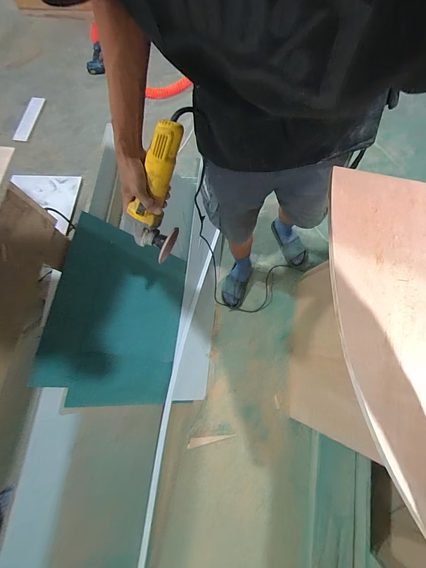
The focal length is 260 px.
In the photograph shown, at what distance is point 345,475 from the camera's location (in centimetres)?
93.7

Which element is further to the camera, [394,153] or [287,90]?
[394,153]

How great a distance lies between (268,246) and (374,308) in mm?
947

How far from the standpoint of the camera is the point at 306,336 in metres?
1.10

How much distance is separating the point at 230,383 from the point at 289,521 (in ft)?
1.76

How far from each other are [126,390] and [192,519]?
57.4 cm

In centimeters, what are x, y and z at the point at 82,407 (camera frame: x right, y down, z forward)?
(-41.9, 39.4, 83.7)

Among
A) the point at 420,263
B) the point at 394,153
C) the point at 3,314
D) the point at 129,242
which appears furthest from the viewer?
the point at 394,153

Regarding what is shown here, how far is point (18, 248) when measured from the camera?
0.62 m

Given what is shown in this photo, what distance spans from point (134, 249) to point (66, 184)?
32.72 inches

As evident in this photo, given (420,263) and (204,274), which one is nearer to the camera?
(420,263)

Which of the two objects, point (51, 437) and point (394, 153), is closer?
point (51, 437)

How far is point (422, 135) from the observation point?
144.7 centimetres

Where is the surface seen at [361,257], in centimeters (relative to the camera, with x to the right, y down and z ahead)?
(24.0, -4.2, 43.2)

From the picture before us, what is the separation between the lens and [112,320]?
2.997 ft

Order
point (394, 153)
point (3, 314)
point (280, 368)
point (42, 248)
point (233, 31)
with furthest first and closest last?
point (394, 153) → point (280, 368) → point (42, 248) → point (3, 314) → point (233, 31)

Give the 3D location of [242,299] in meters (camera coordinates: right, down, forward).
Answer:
(0.142, 0.075, 1.272)

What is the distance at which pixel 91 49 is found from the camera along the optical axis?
1.68 metres

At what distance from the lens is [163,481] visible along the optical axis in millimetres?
1035

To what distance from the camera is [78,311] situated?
2.708 ft

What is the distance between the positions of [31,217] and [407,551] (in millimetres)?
1579

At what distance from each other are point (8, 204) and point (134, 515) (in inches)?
40.97

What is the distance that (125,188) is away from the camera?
0.54 meters
